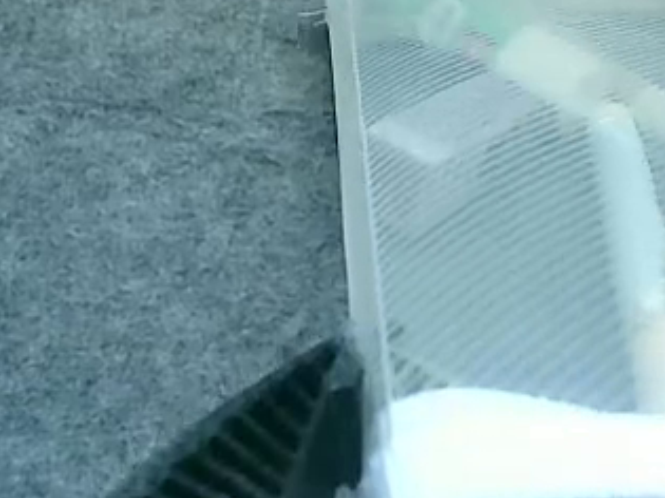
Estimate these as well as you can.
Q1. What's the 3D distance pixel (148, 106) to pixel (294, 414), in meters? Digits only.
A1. 0.184

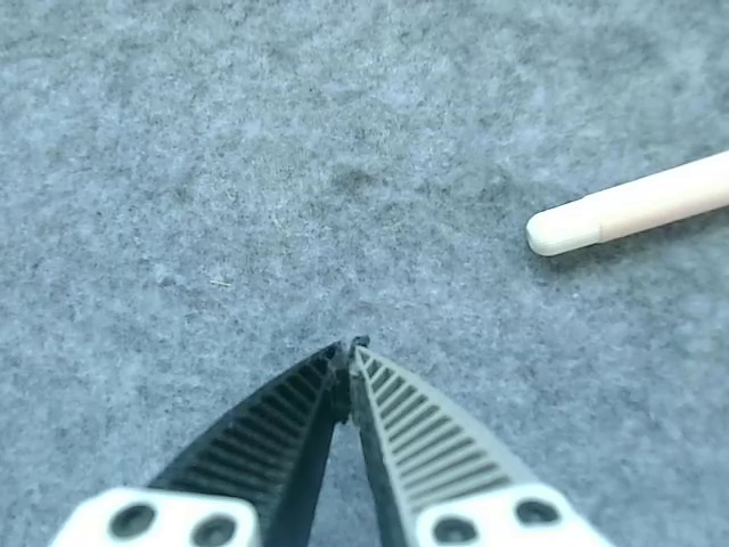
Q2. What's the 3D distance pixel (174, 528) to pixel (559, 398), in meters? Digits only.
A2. 0.091

